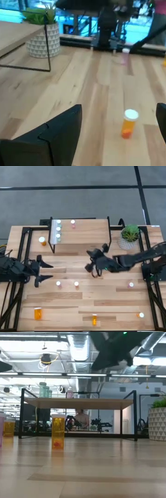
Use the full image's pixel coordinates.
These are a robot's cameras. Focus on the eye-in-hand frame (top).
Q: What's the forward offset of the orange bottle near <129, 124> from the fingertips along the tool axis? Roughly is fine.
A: 15 cm
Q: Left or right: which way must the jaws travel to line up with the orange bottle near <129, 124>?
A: right
